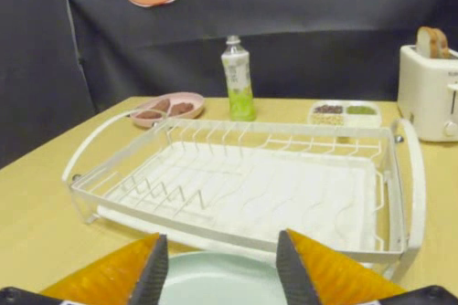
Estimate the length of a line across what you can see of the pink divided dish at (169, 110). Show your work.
Actual size ≈ 21.4 cm
Opposite edges: (130, 117), (204, 101)
Size in the image = √((204 − 130)² + (117 − 101)²) = 76 px
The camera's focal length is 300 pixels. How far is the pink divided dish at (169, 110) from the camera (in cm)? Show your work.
Distance = focal length × actual size / size in the image = 300 × 21.4 / 76 = 84.5 cm
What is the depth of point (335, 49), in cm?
76.9
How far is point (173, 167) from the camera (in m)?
0.484
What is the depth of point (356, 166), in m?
0.424
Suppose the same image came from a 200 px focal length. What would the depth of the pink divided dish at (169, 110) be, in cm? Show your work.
Distance = focal length × actual size / size in the image = 200 × 21.4 / 76 = 56.3 cm
